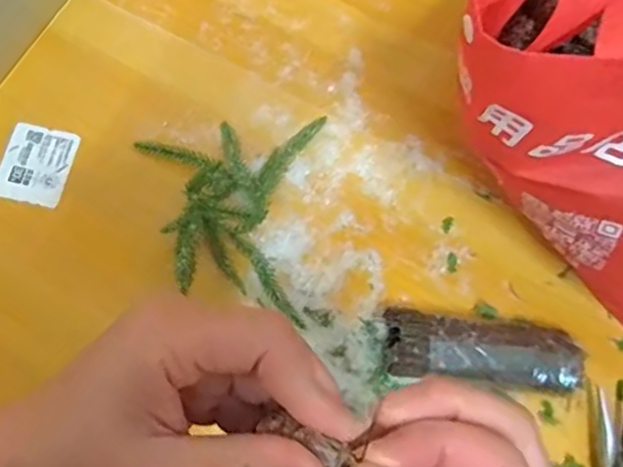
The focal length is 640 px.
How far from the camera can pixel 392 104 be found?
48.4 centimetres

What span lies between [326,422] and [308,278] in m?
0.23

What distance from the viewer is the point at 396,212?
454 millimetres

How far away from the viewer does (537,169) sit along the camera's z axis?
0.34 m

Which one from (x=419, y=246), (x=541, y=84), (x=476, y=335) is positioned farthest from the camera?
(x=419, y=246)

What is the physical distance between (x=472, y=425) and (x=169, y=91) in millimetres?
335

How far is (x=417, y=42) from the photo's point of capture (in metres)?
0.50

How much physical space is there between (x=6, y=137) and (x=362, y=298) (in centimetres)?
27.0

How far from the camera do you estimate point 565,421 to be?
42.7 cm

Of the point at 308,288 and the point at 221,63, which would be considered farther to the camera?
the point at 221,63

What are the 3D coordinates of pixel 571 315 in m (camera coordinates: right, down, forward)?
(0.158, 0.050, 0.451)

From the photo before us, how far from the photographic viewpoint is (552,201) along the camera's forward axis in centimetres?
37.0

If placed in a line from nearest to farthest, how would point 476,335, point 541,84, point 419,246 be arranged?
point 541,84
point 476,335
point 419,246

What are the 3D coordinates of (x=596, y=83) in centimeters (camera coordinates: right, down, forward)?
(10.7, -5.9, 27.1)

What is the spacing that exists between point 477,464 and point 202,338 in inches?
3.28

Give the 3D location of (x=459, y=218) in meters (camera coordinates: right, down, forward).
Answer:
(0.095, -0.011, 0.461)

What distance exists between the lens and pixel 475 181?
47.3 centimetres

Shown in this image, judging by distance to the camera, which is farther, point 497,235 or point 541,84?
point 497,235

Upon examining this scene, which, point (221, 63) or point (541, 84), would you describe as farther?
point (221, 63)

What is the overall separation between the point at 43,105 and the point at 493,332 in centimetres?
33.5

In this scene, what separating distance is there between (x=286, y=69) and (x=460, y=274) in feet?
0.62

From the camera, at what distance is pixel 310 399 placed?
19.3 centimetres

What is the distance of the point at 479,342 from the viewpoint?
1.327ft
